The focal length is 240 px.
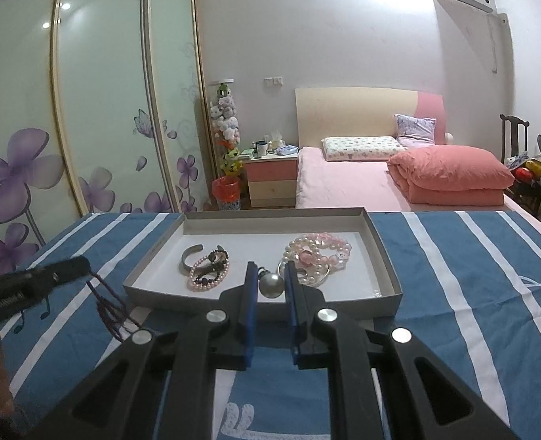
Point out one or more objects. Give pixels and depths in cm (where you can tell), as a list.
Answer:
- pink bed (351, 185): 126.5 cm
- shallow grey box lid (389, 270): 24.3 cm
- nightstand (272, 181): 196.6 cm
- silver ball pendant (271, 285): 11.0 cm
- silver cuff (189, 259)

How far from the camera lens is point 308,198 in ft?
3.879

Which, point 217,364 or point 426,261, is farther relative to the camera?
point 426,261

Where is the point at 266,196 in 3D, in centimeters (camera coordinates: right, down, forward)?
(-3.1, -19.4, 203.6)

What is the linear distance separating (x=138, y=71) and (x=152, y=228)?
1260mm

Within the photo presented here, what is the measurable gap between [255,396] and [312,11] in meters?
2.383

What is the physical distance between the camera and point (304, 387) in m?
0.164

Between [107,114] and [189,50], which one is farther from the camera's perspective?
[189,50]

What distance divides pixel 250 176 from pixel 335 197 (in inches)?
38.94

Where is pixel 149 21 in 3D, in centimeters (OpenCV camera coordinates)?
(-77.9, -125.3, 101.1)

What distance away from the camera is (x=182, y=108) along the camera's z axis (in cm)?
165.9

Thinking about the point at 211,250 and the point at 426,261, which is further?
the point at 211,250

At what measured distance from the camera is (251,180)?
200.3 centimetres

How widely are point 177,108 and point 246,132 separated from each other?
0.720 metres

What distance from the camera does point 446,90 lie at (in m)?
1.591

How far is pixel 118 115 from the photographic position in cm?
102.7

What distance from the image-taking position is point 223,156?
6.936 feet

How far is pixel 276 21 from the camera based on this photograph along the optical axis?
1593 mm
